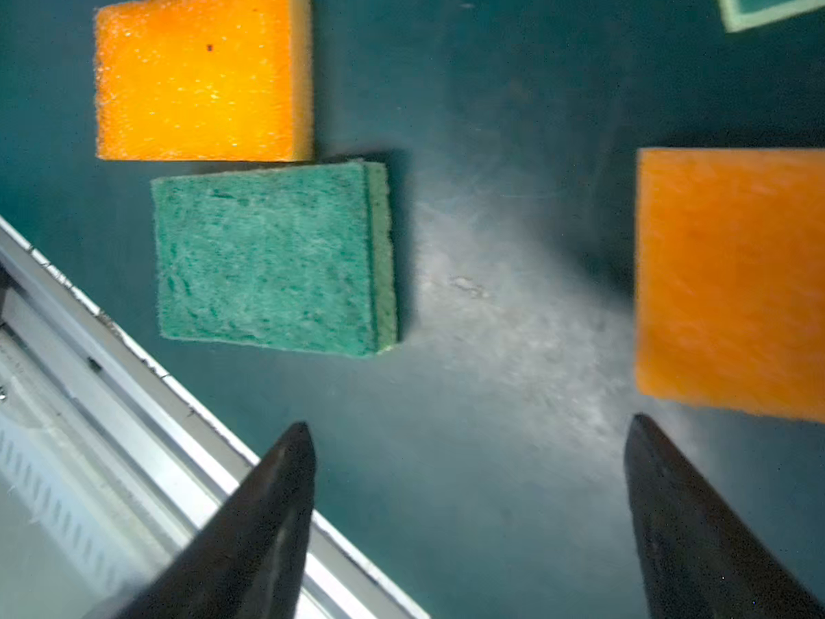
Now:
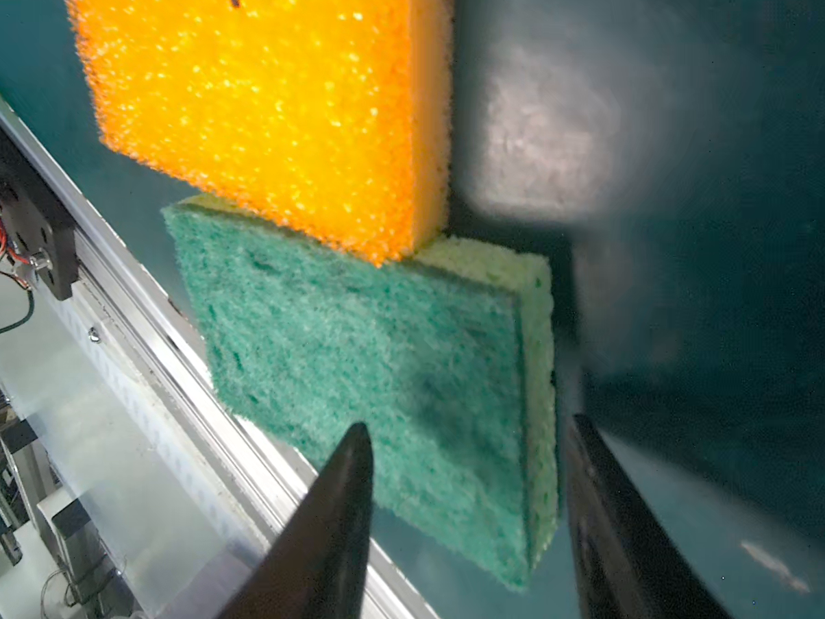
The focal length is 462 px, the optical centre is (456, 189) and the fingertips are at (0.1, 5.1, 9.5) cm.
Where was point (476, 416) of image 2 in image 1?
[345, 239]
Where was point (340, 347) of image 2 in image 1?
[269, 234]
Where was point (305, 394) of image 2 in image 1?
[238, 286]
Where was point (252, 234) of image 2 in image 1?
[220, 177]
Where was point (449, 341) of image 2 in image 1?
[332, 198]
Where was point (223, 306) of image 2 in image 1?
[185, 240]
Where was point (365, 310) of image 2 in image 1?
[288, 199]
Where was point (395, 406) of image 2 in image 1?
[300, 259]
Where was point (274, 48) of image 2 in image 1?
[227, 66]
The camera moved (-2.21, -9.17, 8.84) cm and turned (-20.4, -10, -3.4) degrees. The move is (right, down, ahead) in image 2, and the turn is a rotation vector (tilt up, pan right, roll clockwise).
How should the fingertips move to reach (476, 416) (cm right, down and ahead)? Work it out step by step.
In image 1: (345, 239)
Lens distortion: small
Corrected for the turn = (345, 239) rotated by (20.4, 10, 3.4) degrees = (429, 68)
Disparity in y = 68 − 416 = -348 px
Pixels from centre = 68 − 189 = -121 px
Depth = (focal length × move down − pixels from centre × move ahead) / disparity = (462 × (-9.17) − (-121) × 8.84) / (-348) = (-4236.54 − (-1069.64)) / (-348) = -3166.9 / (-348) = 9.1 cm
Right of the camera ≈ 0.4 cm
Down from the camera ≈ 4.2 cm
Offset = (right, down, depth) − fingertips = (0.4, 4.2, 9.1) − (0.1, 5.1, 9.5) = (0.3, -0.9, -0.4) cm
Between the fingers? yes
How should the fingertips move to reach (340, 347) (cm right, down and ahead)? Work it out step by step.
In image 1: (269, 234)
Lens distortion: small
Corrected for the turn = (269, 234) rotated by (20.4, 10, 3.4) degrees = (356, 60)
Disparity in y = 60 − 347 = -287 px
Pixels from centre = 60 − 189 = -129 px
Depth = (focal length × move down − pixels from centre × move ahead) / disparity = (462 × (-9.17) − (-129) × 8.84) / (-287) = (-4236.54 − (-1140.36)) / (-287) = -3096.18 / (-287) = 10.8 cm
Right of the camera ≈ -2.7 cm
Down from the camera ≈ 3.4 cm
Offset = (right, down, depth) − fingertips = (-2.7, 3.4, 10.8) − (0.1, 5.1, 9.5) = (-2.8, -1.7, 1.3) cm
Between the fingers? no
